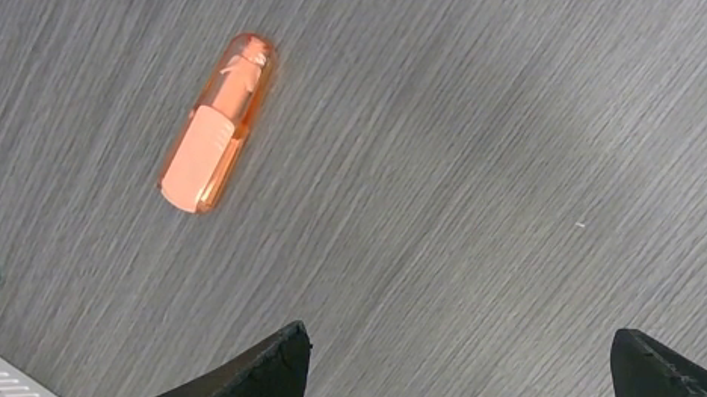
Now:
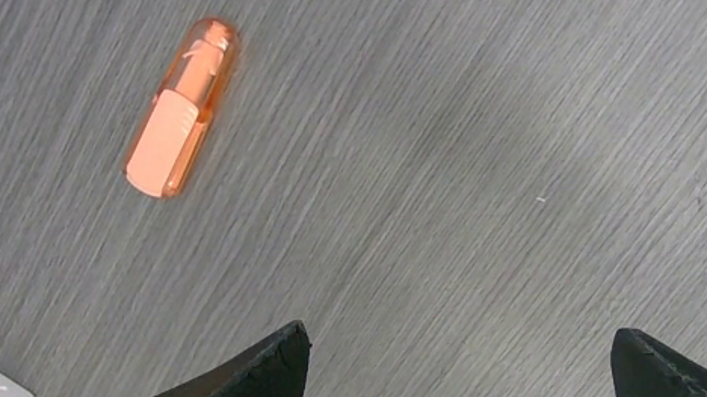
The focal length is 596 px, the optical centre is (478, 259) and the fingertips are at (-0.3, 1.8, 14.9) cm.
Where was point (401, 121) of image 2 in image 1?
[439, 141]
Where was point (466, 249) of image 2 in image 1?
[501, 272]
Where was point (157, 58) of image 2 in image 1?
[194, 71]
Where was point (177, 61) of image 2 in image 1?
[214, 76]
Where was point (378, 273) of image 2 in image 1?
[412, 293]
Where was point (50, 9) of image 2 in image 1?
[89, 21]
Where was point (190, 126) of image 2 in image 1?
[226, 142]
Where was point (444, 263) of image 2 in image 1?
[479, 285]
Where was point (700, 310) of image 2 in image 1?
out of view
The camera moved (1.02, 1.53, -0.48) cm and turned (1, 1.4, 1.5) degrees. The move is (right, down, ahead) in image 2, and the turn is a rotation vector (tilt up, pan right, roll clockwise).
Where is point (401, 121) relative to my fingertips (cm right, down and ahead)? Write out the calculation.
Match in image 1: (439, 141)
Lens distortion: small
Corrected for the turn = (439, 141) rotated by (-1, -1.4, -1.5) degrees = (422, 153)
Shift in y = 153 - 121 = 32 px
Pixels from centre = 153 - 259 = -106 px
Depth = (focal length * move down - pixels from centre * move ahead) / shift = (596 * 1.53 - (-106) * (-0.48)) / 32 = (911.88 - 50.88) / 32 = 861 / 32 = 26.9 cm
Right of the camera = (x - centre x) * depth / focal length = (401 - 478) * 26.9 / 596 = -3.5 cm
Down from the camera = (y - centre y) * depth / focal length = (121 - 259) * 26.9 / 596 = -6.2 cm
From the fingertips = (right, down, depth) - fingertips = (-3.5, -6.2, 26.9) - (-0.3, 1.8, 14.9) = (-3.2, -8.0, 12.0) cm
Between the fingers? no
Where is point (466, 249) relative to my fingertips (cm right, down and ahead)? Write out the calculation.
Match in image 1: (501, 272)
Lens distortion: small
Corrected for the turn = (501, 272) rotated by (-1, -1.4, -1.5) degrees = (487, 282)
Shift in y = 282 - 249 = 33 px
Pixels from centre = 282 - 259 = 23 px
Depth = (focal length * move down - pixels from centre * move ahead) / shift = (596 * 1.53 - 23 * (-0.48)) / 33 = (911.88 - (-11.04)) / 33 = 922.92 / 33 = 28.0 cm
Right of the camera = (x - centre x) * depth / focal length = (466 - 478) * 28.0 / 596 = -0.6 cm
Down from the camera = (y - centre y) * depth / focal length = (249 - 259) * 28.0 / 596 = -0.5 cm
From the fingertips = (right, down, depth) - fingertips = (-0.6, -0.5, 28.0) - (-0.3, 1.8, 14.9) = (-0.3, -2.3, 13.1) cm
Between the fingers? no
